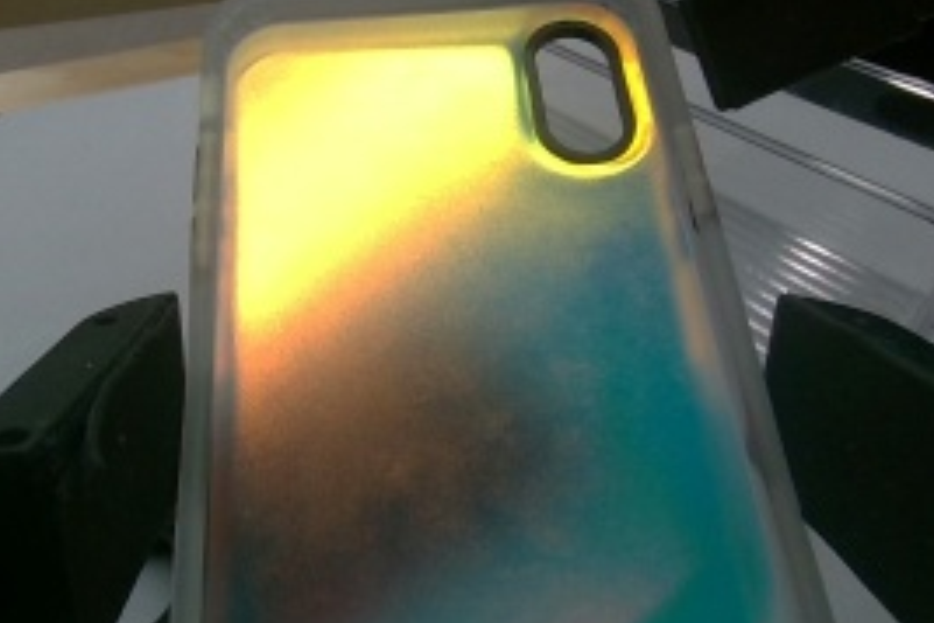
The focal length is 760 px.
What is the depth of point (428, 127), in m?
0.10
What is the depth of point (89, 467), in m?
0.07
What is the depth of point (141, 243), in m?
0.29
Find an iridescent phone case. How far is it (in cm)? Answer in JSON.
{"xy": [494, 561], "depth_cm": 8.1}
